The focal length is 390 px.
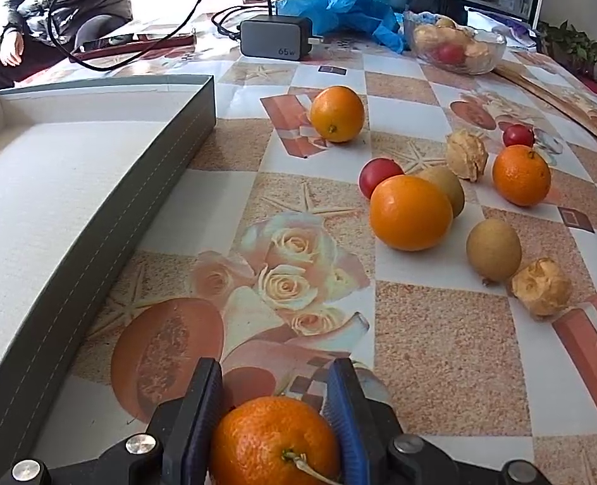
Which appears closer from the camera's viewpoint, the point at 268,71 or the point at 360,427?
the point at 360,427

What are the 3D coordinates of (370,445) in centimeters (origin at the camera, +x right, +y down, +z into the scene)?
(1.7, 4.4, 7.6)

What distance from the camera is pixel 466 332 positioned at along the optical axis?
0.14 meters

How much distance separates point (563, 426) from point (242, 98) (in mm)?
287

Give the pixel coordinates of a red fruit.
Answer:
[379, 177]

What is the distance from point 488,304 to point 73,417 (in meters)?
0.17

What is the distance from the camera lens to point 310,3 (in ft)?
1.29

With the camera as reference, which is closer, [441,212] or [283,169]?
[441,212]

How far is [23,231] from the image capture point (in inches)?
6.63

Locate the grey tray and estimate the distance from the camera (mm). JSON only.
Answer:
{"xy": [156, 171], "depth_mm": 172}

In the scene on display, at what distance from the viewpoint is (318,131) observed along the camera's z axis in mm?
232

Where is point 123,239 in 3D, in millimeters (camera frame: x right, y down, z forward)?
(-73, -2, 151)

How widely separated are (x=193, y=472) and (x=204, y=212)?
5.30 inches

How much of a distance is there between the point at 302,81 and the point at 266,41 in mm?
84

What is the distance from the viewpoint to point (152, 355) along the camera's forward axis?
128 millimetres

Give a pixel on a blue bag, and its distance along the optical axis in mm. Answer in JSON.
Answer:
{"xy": [339, 10], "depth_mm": 399}

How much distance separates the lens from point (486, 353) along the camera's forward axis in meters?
0.14

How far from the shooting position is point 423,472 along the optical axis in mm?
65

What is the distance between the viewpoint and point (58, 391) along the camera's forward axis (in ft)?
0.37

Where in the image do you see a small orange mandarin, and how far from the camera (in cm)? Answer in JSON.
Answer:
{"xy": [275, 459], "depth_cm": 8.0}
